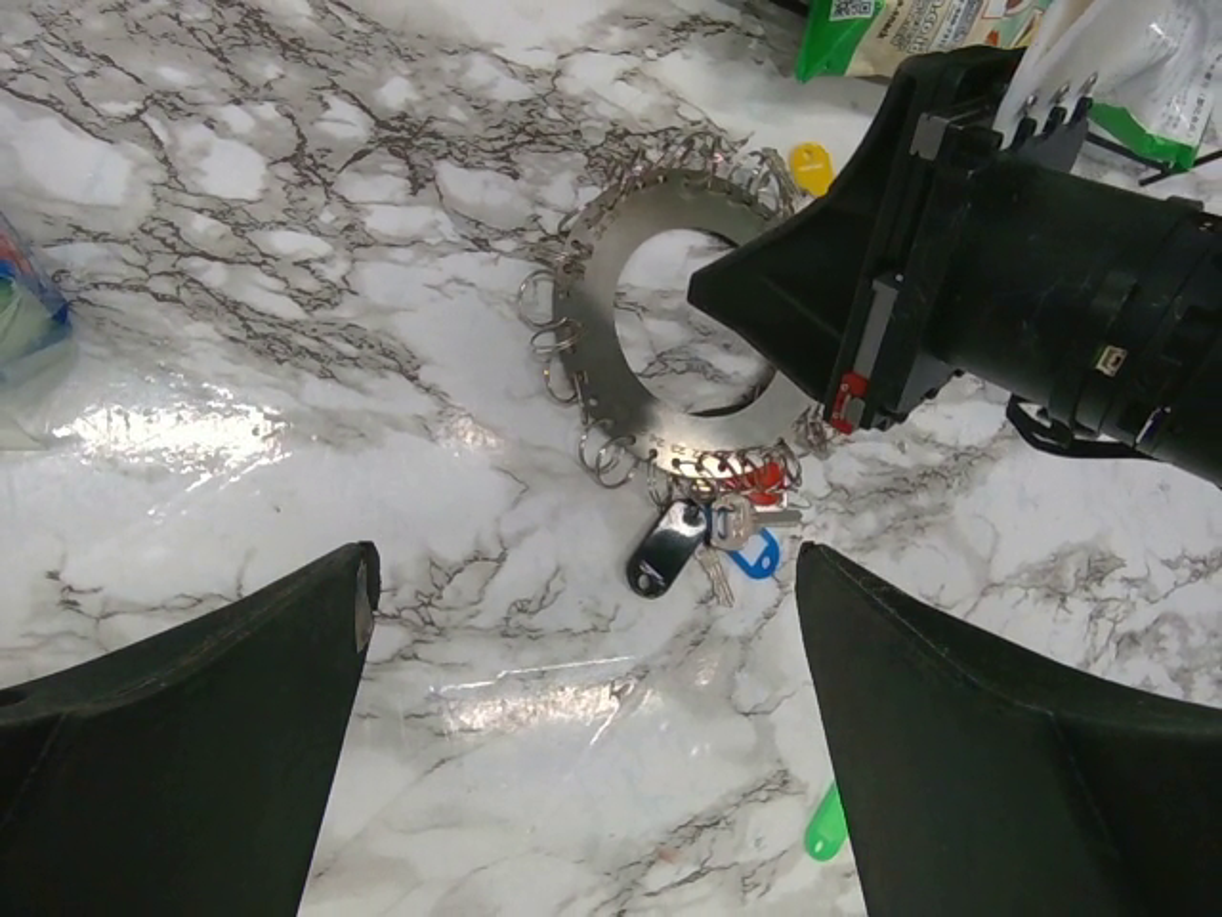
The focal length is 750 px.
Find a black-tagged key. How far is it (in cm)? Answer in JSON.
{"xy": [659, 558], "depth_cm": 32.0}
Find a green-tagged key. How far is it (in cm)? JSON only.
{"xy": [829, 830], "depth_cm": 36.1}
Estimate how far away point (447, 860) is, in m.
0.282
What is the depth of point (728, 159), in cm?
34.9
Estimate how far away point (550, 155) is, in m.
0.310
